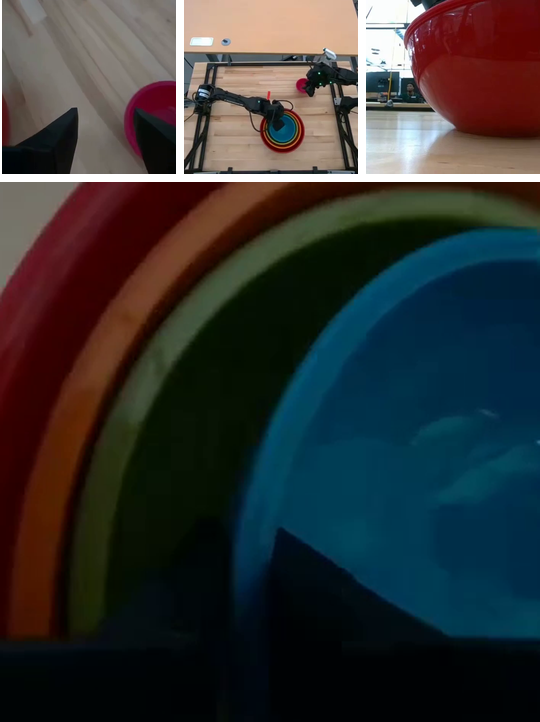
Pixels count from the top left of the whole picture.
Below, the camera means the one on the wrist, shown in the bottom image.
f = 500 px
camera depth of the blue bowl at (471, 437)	14.6 cm
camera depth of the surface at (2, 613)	8.3 cm
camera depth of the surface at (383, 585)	13.7 cm
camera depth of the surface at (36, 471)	8.6 cm
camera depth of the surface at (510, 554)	15.1 cm
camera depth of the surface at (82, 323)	9.0 cm
